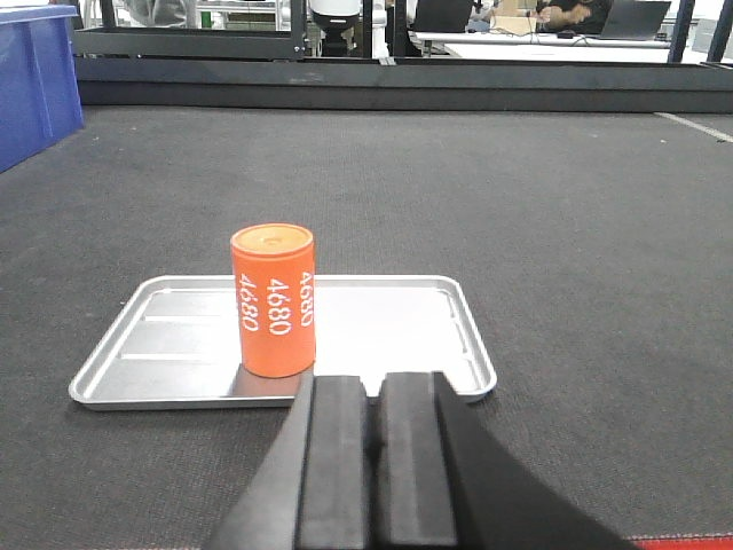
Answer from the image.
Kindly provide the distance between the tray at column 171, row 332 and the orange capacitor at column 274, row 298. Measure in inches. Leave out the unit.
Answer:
4.1
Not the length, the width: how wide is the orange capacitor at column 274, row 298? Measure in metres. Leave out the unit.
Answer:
0.042
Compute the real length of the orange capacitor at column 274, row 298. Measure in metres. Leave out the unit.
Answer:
0.090
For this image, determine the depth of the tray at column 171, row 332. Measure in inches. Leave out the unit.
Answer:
14.5
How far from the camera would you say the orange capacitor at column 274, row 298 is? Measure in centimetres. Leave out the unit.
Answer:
30.6
